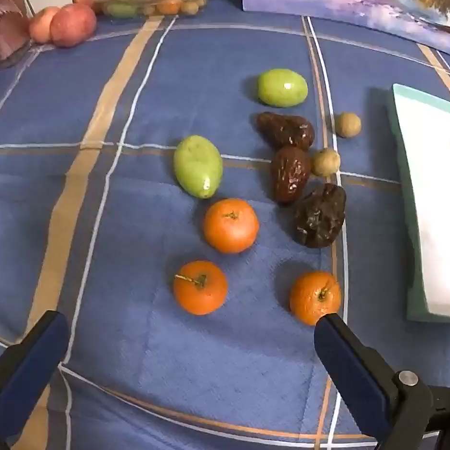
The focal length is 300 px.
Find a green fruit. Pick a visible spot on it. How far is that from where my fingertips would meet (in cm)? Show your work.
Where the fingertips would meet: at (187, 302), depth: about 13.1 cm
Green fruit: at (196, 157), depth: about 21.5 cm
Forward = object depth - fingertip depth = 21.5 - 13.1 = 8.4 cm
Right of the fingertips: about 0.6 cm
Down from the fingertips: about -8.5 cm
Distance = sqrt(forward^2 + right^2 + down^2) = sqrt(8.4^2 + 0.6^2 + (-8.5)^2) = 12.0 cm
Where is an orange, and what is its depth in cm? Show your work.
Position in the image: (198, 284)
Edge pixels: (181, 268), (219, 306)
Size in pixels = sqrt((219 - 181)^2 + (306 - 268)^2) = 54 px
Real size: about 3.5 cm
Distance from the camera = focal length * real size / size in pixels = 300 * 3.5 / 54 = 19.4 cm
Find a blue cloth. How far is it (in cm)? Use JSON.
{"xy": [172, 410], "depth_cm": 17.3}
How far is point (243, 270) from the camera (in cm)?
20.7
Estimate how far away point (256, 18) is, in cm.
34.1
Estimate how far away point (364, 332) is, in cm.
17.4
